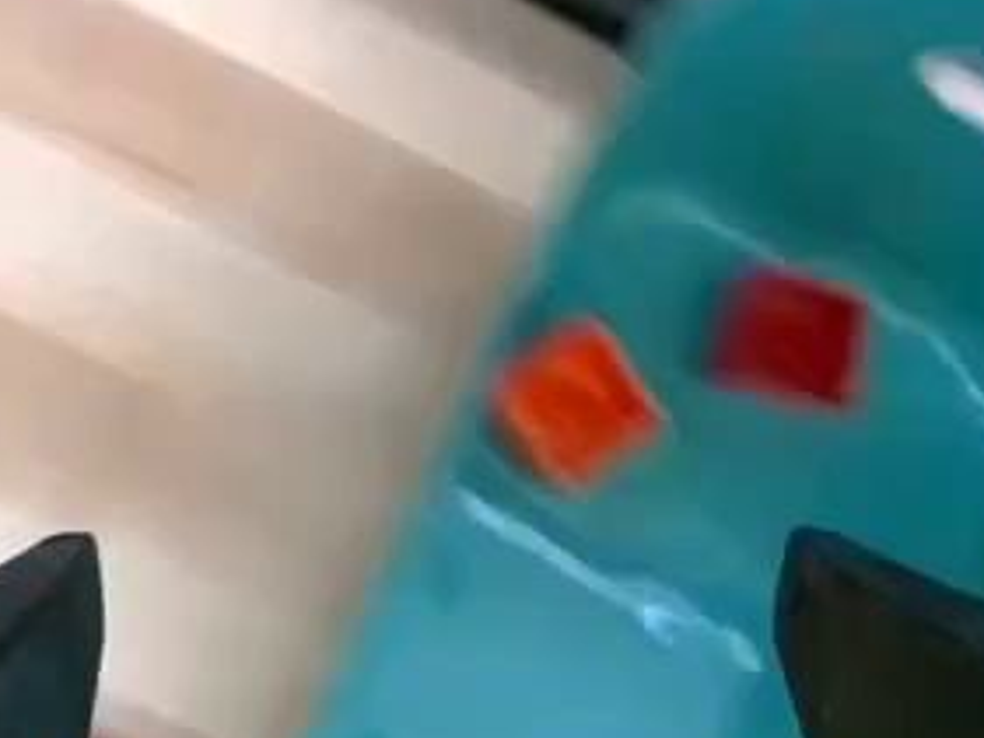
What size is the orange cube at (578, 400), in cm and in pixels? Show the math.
Real size ≈ 3.9 cm
Endpoints: (507, 451), (630, 364)
Size in the image = √((630 − 507)² + (451 − 364)²) = 151 px
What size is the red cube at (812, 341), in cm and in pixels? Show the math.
Real size ≈ 4.0 cm
Endpoints: (712, 323), (867, 351)
Size in the image = √((867 − 712)² + (351 − 323)²) = 158 px
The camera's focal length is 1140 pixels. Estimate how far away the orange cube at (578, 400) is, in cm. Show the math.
Distance = focal length × real size / size in the image = 1140 × 3.9 / 151 = 29.4 cm
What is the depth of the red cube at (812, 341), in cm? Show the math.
Distance = focal length × real size / size in the image = 1140 × 4.0 / 158 = 28.9 cm
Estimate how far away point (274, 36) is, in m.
0.307
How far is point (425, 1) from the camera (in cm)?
31.3
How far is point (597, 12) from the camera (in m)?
0.311
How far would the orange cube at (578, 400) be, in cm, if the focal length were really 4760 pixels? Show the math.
Distance = focal length × real size / size in the image = 4760 × 3.9 / 151 = 122.9 cm
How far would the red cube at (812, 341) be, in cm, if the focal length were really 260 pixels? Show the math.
Distance = focal length × real size / size in the image = 260 × 4.0 / 158 = 6.6 cm
